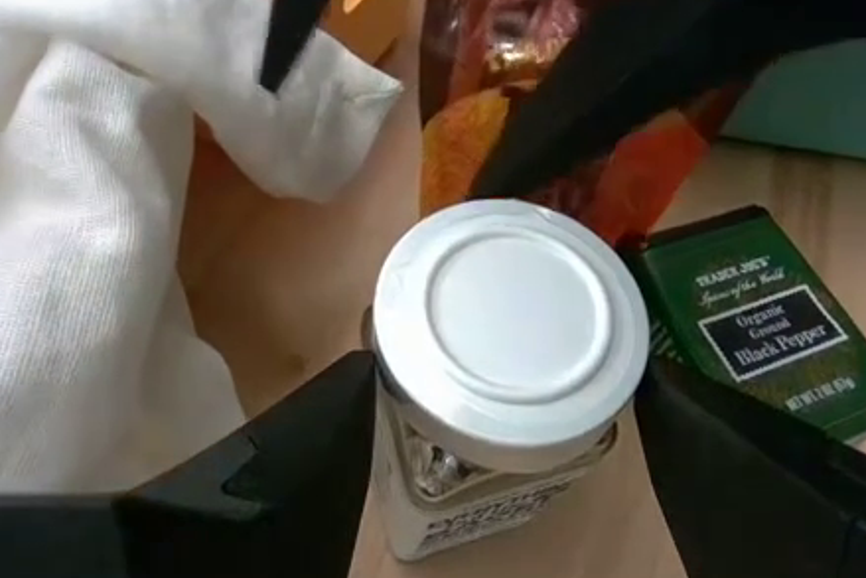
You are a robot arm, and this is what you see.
**Is the gripper going to be short of the white cloth at [16, 46] even after moving 30 mm in the direction it points?**
no

**Along the gripper's own up/down axis, how far is the white lid at [511, 324] from the gripper's pointing line?**
13 mm up

**Check: the white cloth at [16, 46] lies to the left of the end effector?**
yes

**In image space from the wrist cam, does the gripper go up or down toward the white cloth at [16, 46]?**
up

**the depth at the white lid at [511, 324]?**
101 mm

